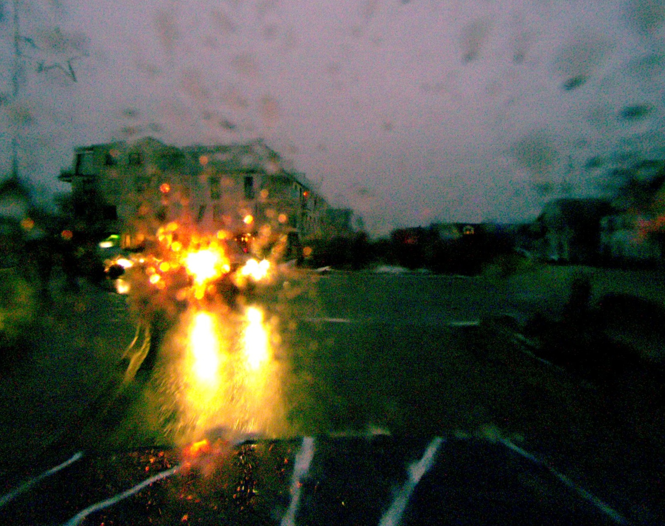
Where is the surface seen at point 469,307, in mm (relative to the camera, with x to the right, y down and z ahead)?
(3261, 1047, 9618)

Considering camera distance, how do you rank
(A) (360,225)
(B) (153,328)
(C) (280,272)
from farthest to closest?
(A) (360,225) > (C) (280,272) > (B) (153,328)

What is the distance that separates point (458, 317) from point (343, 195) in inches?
1695

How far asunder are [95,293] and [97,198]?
3890 centimetres

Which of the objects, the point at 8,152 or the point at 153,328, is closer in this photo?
the point at 153,328

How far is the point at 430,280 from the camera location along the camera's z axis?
14.7 meters

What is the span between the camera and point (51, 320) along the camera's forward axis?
283 inches

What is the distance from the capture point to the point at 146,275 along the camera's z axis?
18975mm

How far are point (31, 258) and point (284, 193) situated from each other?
31853mm

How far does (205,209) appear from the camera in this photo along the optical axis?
1648 inches

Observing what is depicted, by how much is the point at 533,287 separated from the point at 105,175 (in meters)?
45.7

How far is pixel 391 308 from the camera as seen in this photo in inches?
365

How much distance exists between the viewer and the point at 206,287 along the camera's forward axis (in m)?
10.7

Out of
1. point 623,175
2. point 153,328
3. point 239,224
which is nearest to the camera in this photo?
point 153,328

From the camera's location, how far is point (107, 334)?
6329 millimetres

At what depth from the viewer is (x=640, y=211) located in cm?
4559

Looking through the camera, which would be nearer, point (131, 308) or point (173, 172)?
point (131, 308)

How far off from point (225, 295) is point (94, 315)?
12.6 ft

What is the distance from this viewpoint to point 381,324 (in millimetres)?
7604

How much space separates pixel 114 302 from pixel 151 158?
38.3 metres

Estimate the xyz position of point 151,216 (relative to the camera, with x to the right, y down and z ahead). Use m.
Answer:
(-20.79, -5.23, 42.33)

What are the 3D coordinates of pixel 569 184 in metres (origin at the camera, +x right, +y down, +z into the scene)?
(17.56, -5.96, 29.81)

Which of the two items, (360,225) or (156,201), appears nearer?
(156,201)
